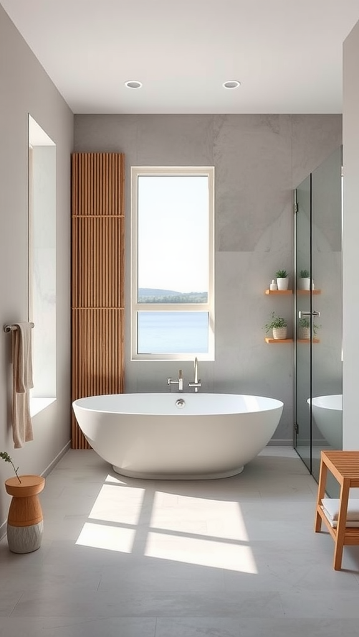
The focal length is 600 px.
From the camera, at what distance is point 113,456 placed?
4.24 metres

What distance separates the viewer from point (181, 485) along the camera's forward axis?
4195mm

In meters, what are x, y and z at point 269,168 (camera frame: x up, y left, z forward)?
(1.32, -0.79, 5.29)

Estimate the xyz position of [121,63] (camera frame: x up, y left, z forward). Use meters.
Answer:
(1.77, 0.40, 4.18)

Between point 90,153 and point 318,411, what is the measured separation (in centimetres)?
291

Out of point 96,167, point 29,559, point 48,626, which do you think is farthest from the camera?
point 96,167

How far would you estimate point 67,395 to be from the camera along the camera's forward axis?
5156mm

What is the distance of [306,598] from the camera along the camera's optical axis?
2.61 meters

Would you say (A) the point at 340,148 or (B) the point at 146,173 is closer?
(A) the point at 340,148

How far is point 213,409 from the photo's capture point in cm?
506

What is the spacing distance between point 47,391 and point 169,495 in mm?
1353

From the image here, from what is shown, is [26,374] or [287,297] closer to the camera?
[26,374]

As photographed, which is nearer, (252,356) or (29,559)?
(29,559)

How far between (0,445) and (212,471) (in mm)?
1611

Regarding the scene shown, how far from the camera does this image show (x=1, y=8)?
10.9 ft

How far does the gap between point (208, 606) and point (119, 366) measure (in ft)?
9.58

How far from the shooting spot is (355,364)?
3.38 m

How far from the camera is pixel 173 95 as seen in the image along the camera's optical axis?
4812mm

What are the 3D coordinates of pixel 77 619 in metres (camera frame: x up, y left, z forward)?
(-1.22, 0.41, 2.44)

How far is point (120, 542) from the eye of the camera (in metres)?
3.22

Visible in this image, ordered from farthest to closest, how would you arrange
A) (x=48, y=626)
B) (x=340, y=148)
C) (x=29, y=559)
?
(x=340, y=148)
(x=29, y=559)
(x=48, y=626)

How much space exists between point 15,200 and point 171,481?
2189 millimetres

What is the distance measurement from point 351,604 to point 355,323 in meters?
1.48
